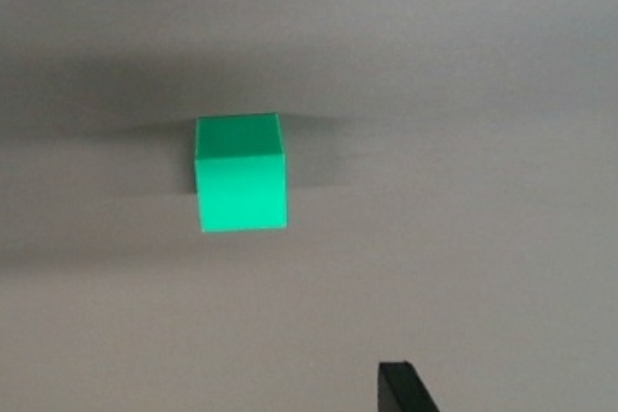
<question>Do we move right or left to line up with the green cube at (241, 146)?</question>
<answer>That's right.</answer>
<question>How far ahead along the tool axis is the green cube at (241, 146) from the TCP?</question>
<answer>Roughly 93 millimetres ahead of the tips.</answer>
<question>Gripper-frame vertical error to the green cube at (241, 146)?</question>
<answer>Go 44 millimetres up.</answer>
